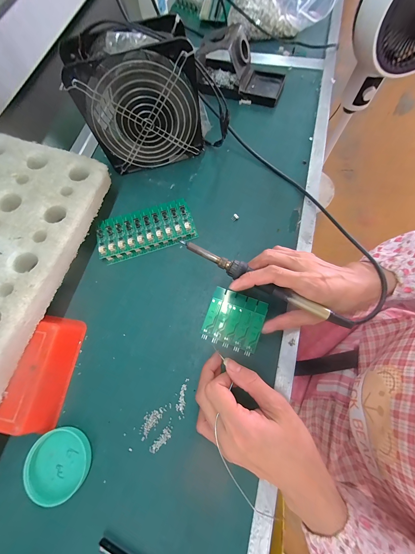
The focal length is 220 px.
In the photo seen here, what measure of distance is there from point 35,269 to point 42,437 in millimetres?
189

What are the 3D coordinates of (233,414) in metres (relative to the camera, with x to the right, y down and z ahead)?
(0.022, 0.118, 0.189)

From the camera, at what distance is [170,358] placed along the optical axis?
10.81 inches

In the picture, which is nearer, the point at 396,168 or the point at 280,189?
the point at 280,189

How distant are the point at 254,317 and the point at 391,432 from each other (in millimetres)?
164

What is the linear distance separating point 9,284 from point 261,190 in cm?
35.2

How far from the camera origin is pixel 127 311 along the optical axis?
296 millimetres

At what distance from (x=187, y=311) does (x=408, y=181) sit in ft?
5.296

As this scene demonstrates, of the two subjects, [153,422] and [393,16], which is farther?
[393,16]

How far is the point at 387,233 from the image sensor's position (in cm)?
110.8

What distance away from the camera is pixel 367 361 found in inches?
11.70

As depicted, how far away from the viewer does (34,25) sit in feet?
1.402

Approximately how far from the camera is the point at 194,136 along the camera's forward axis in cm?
33.9

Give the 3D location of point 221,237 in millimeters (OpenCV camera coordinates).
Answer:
(21, -57, 322)

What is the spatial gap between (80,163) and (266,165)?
27.8 centimetres

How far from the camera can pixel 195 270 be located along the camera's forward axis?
0.308 m

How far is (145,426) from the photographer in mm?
251

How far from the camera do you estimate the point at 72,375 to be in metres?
0.274

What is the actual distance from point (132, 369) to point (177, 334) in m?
0.069

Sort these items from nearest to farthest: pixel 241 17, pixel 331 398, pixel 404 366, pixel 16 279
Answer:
pixel 404 366 → pixel 16 279 → pixel 331 398 → pixel 241 17

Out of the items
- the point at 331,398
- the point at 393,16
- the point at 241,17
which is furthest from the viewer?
the point at 393,16

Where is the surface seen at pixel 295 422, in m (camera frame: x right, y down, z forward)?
(0.077, 0.128, 0.194)

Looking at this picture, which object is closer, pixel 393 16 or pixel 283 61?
pixel 283 61
